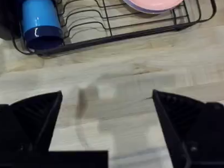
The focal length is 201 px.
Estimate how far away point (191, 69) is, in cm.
47.6
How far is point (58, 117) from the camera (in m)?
0.44
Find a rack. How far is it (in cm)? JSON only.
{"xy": [135, 18], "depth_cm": 48.0}
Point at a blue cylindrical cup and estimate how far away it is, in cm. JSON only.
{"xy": [38, 11], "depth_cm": 37.6}
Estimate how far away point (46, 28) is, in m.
0.37
